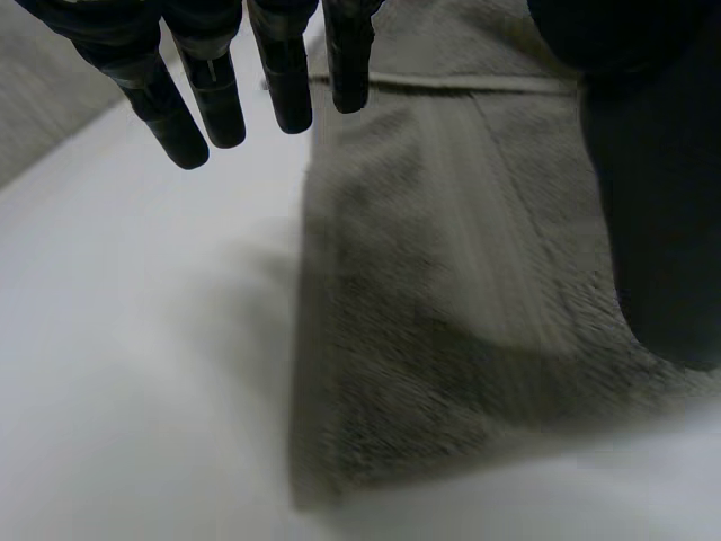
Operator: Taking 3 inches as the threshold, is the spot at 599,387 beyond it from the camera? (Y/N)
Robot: Y
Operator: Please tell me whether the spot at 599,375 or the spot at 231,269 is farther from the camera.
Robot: the spot at 231,269
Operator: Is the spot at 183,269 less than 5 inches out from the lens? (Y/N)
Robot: N
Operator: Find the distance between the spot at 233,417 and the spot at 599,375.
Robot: ~5.0 inches
